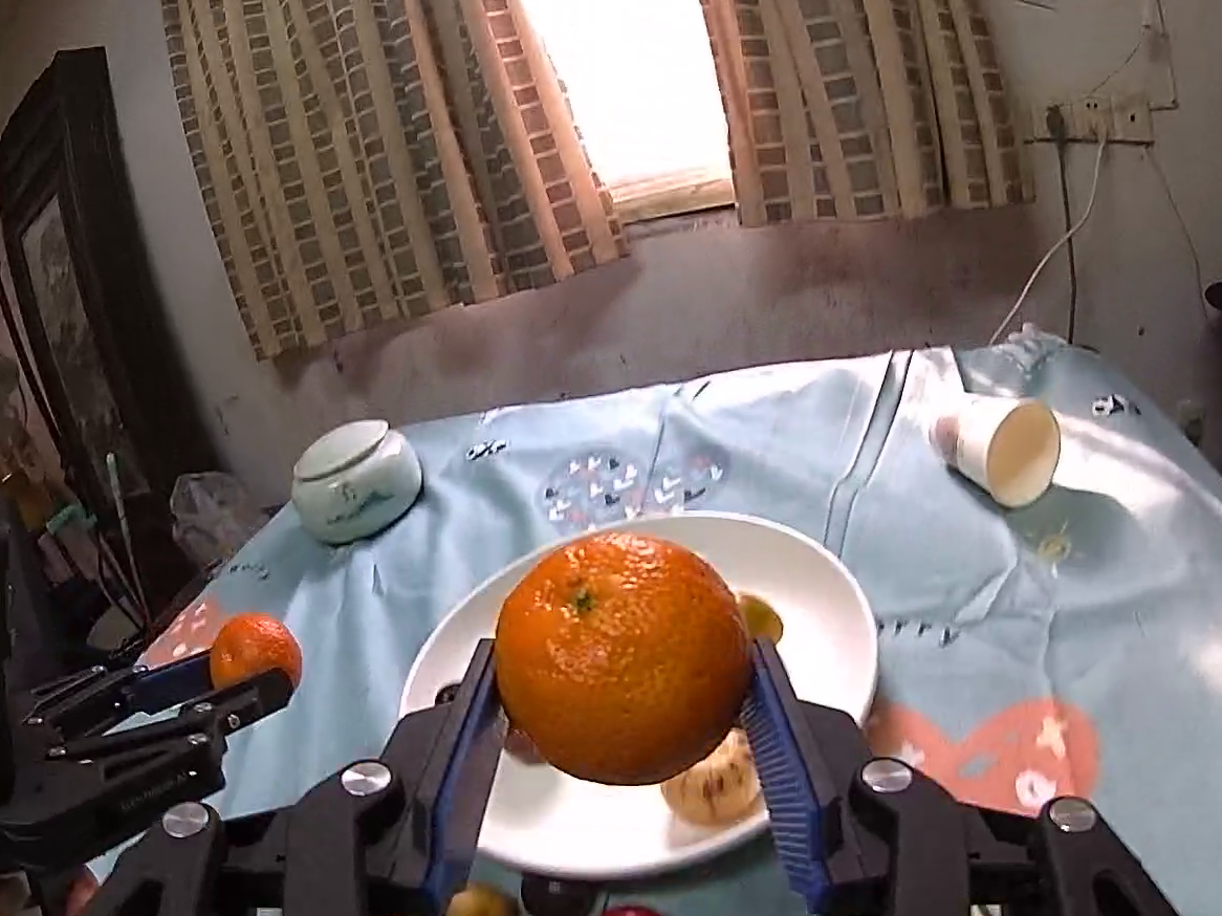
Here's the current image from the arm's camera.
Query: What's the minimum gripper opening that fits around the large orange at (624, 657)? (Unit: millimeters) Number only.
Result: 42
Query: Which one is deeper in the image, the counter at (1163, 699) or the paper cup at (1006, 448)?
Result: paper cup
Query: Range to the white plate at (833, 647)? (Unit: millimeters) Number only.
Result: 315
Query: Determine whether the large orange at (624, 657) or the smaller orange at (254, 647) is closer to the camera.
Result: large orange
